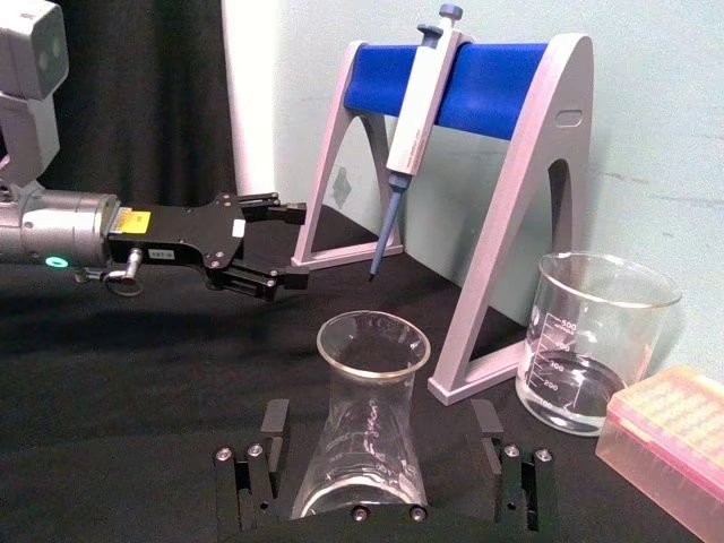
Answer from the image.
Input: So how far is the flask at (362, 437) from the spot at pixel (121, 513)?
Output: Roughly 182 millimetres.
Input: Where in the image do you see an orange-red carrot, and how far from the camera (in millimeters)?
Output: There isn't an orange-red carrot in this view.
